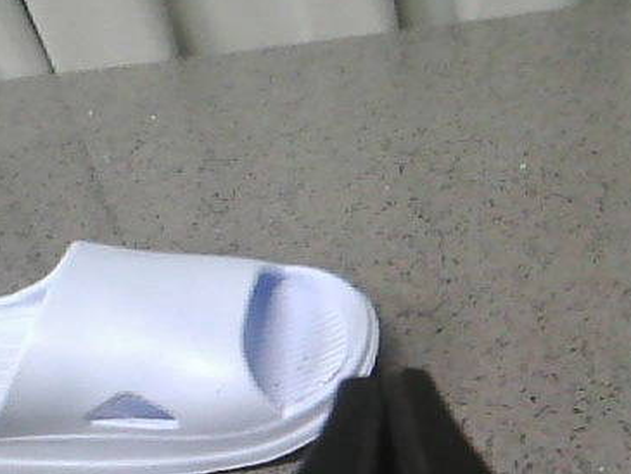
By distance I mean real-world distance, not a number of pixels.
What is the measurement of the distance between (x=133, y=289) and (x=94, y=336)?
0.087 feet

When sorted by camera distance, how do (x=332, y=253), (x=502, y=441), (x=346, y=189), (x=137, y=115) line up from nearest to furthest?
1. (x=502, y=441)
2. (x=332, y=253)
3. (x=346, y=189)
4. (x=137, y=115)

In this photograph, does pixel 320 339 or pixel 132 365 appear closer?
pixel 132 365

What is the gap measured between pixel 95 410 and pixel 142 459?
0.026 m

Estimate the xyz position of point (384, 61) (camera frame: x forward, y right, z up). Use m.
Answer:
(0.574, 0.047, 0.120)

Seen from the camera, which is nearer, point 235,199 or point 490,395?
point 490,395

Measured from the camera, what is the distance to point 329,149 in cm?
49.5

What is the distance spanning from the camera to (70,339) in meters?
0.317

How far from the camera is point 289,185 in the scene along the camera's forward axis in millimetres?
470

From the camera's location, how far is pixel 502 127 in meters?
0.478

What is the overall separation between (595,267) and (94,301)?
211 mm

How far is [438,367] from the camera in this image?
1.117ft

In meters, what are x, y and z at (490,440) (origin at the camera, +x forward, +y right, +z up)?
(0.308, 0.064, -0.074)

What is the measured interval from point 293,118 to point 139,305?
231 millimetres

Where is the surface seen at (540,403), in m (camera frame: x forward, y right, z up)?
(0.316, 0.085, -0.063)

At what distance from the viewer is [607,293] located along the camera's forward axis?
35.4 cm

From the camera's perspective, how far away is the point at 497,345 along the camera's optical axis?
0.344m

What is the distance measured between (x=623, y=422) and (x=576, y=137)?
19.9cm

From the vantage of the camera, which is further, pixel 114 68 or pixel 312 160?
pixel 114 68

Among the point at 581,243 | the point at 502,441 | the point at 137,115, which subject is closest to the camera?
the point at 502,441

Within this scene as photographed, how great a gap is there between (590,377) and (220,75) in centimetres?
37.2

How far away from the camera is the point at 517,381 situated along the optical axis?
32.7 cm

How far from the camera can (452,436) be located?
0.307 feet
